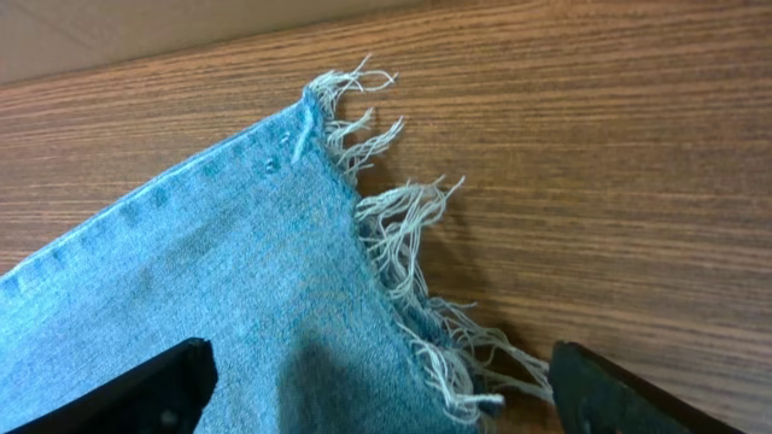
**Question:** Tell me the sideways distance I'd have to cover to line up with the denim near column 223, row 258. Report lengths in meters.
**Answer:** Best guess: 0.06 meters left.

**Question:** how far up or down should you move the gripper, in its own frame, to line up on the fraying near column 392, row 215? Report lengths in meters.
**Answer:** Move 0.02 meters up.

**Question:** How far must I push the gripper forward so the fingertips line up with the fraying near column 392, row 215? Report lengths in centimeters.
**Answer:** I'd say 4 centimeters.

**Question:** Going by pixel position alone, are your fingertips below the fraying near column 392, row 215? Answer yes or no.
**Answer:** Yes.

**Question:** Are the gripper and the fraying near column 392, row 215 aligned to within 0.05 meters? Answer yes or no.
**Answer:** Yes.

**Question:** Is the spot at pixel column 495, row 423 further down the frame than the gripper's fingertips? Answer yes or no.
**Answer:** Yes.

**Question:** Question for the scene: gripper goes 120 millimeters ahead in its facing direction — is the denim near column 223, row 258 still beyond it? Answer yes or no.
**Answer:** No.

